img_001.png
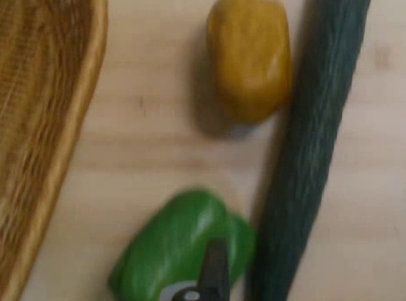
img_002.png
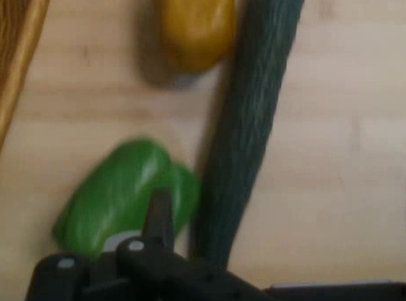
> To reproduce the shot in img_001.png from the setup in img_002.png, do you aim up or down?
Up
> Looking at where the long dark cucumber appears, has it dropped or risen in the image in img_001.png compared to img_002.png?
Dropped
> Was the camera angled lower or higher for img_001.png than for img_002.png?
Higher
